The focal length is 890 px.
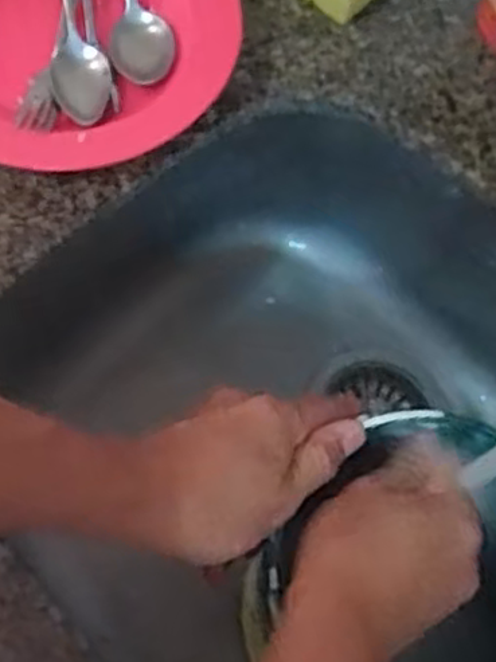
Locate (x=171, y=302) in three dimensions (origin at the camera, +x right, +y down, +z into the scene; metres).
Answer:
(-0.062, -0.024, 0.728)

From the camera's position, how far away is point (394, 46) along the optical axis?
0.57 metres

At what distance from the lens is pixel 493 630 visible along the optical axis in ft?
2.04

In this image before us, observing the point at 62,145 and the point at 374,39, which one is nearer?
the point at 62,145

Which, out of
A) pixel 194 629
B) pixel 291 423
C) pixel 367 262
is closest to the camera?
pixel 291 423

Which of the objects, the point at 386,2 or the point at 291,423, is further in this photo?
the point at 386,2

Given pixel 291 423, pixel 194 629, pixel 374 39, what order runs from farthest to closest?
1. pixel 194 629
2. pixel 374 39
3. pixel 291 423

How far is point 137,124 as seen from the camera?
50.6 centimetres

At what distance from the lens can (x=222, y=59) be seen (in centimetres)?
51.2

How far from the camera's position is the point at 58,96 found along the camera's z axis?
52.4cm

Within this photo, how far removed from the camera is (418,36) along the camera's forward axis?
0.58 m

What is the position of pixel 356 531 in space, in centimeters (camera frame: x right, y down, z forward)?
(4.9, 9.1, 45.2)

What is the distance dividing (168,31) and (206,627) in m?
0.39

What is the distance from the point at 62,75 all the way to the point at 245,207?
22.3 cm

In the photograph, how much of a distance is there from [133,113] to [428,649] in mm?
390

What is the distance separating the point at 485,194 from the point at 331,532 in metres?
0.23

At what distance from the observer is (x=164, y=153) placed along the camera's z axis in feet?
1.75

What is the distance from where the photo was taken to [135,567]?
65.3cm

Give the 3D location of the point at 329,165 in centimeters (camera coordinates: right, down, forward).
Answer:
(6.3, -12.8, 68.9)

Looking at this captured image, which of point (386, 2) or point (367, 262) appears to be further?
point (367, 262)

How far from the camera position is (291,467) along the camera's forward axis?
466mm

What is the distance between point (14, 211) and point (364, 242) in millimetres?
311

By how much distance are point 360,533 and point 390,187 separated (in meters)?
0.32
